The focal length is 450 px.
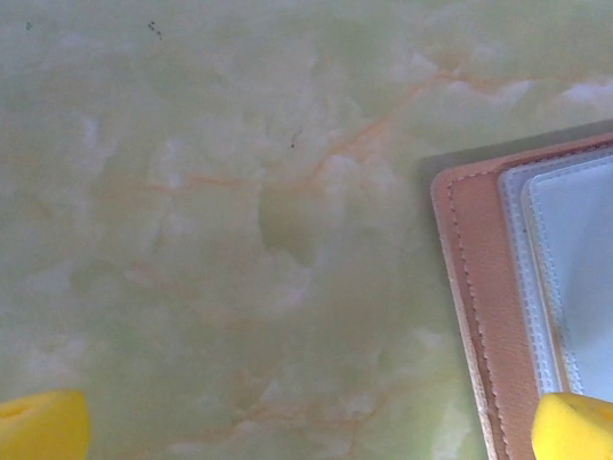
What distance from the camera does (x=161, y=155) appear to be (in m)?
0.106

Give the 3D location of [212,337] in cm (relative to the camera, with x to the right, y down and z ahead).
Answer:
(-2.2, 2.5, 10.5)

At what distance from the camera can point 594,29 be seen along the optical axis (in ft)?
0.375

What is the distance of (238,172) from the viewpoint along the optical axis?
0.107m

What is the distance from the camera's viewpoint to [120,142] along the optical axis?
0.348 feet

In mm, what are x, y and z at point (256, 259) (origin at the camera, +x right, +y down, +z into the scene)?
(-12, 7, 107)

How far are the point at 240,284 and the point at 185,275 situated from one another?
1.3 centimetres

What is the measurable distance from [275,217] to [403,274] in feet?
0.111

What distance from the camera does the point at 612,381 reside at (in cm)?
10.7

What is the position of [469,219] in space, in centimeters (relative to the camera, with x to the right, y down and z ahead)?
(4.0, -0.2, 11.0)

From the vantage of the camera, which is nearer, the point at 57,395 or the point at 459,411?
the point at 57,395

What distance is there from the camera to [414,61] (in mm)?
111

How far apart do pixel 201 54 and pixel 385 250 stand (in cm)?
6.4

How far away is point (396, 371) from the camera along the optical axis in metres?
0.107

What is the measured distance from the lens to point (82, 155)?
0.105 m

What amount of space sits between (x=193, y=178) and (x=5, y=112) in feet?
0.152

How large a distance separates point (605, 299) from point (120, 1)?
13.7 centimetres

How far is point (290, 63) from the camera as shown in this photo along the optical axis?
0.359ft
